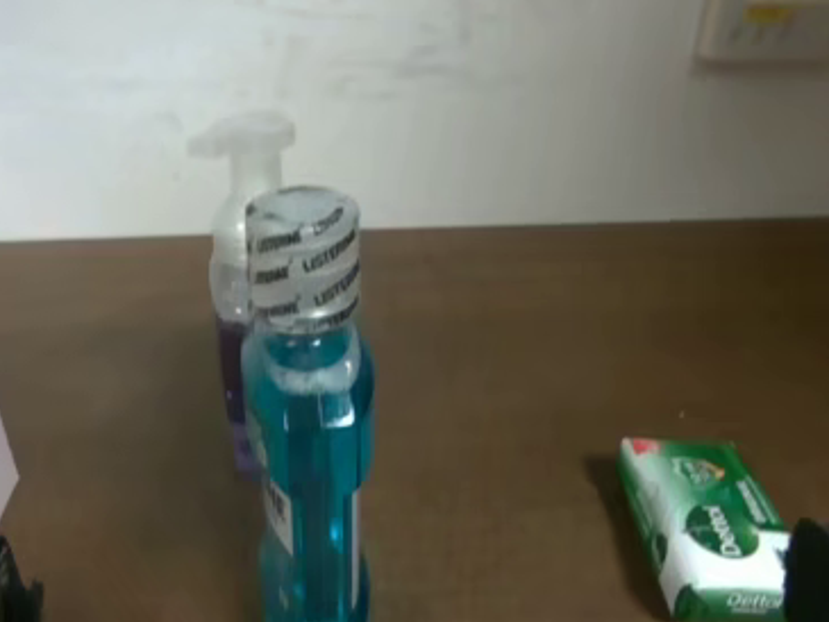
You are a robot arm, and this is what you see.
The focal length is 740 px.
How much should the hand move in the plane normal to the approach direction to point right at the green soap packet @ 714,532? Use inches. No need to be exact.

In the tool frame, pointing the fingers straight at the green soap packet @ 714,532 calls for a shift of 5 in to the right and 5 in down.

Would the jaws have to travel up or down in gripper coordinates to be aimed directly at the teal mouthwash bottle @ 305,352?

For pointing at the teal mouthwash bottle @ 305,352, the required vertical shift in gripper coordinates is down.

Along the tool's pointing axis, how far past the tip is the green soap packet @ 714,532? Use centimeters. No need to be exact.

Around 16 cm to go.

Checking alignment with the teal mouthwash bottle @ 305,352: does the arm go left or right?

Hmm, left.

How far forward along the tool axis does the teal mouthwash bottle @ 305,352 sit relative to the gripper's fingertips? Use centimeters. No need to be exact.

Estimated 11 cm.

